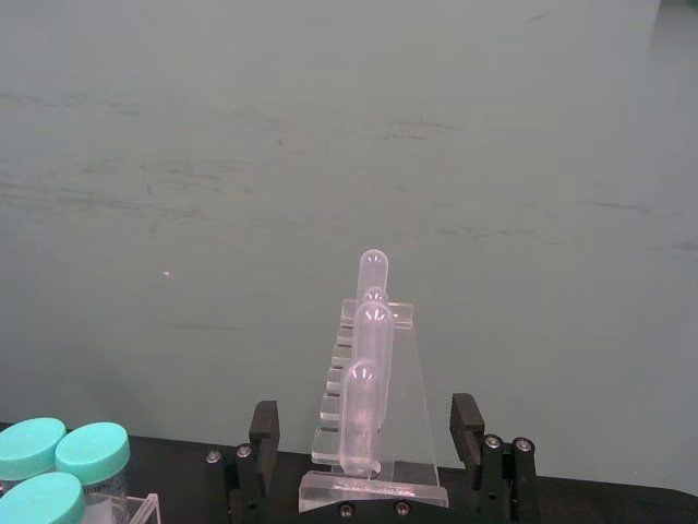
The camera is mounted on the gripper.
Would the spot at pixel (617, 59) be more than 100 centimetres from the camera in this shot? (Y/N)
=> N
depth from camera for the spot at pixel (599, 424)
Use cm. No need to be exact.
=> 70
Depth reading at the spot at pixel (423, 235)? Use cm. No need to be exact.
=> 61
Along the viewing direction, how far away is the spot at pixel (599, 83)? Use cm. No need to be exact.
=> 53
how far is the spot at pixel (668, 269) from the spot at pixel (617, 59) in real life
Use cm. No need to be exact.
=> 29
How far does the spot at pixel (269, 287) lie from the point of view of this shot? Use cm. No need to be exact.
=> 65
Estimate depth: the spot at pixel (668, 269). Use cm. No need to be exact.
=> 60
